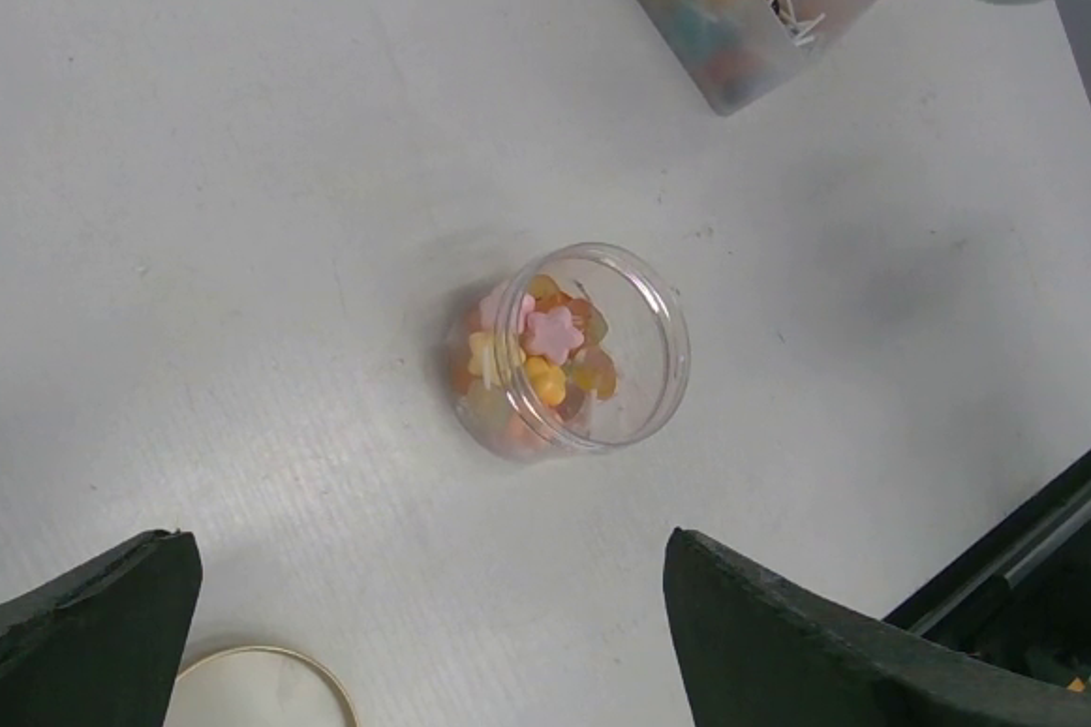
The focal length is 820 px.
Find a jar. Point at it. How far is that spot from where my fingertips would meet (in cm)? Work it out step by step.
Where the fingertips would meet: at (426, 552), depth ≈ 14.9 cm
Jar: at (569, 342), depth ≈ 32.7 cm
Forward = object depth − fingertip depth = 32.7 − 14.9 = 17.8 cm
Right of the fingertips ≈ 5.6 cm
Down from the fingertips ≈ -6.2 cm
Distance = √(forward² + right² + down²) = √(17.8² + 5.6² + (-6.2)²) = 19.7 cm
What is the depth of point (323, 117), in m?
0.335
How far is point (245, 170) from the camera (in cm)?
32.0
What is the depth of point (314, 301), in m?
0.327
